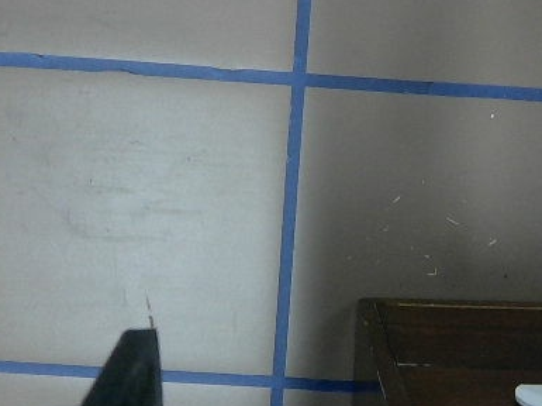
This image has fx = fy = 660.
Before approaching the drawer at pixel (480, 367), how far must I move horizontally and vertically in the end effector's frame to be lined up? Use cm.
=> Shift 9.0 centimetres to the right and 13.2 centimetres down.
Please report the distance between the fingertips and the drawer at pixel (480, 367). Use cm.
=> I estimate 28.1 centimetres.
